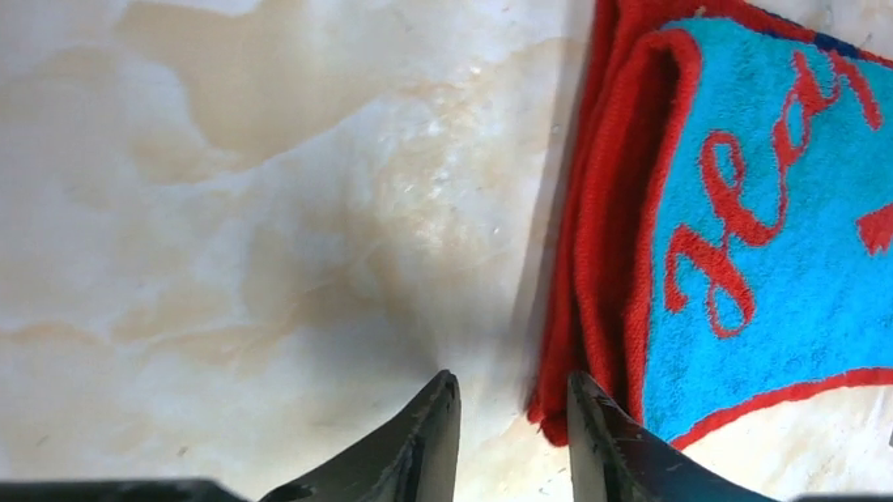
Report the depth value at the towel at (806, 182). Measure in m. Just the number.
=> 0.173
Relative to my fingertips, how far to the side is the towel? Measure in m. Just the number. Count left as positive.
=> -0.091
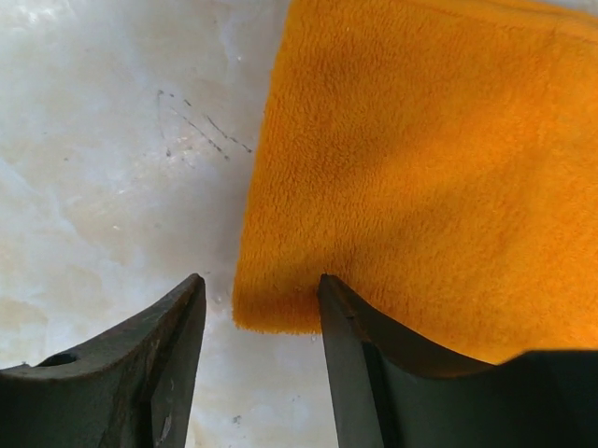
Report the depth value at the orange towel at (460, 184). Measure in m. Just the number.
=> 0.142
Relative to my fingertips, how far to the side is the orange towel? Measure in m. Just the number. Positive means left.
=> -0.069
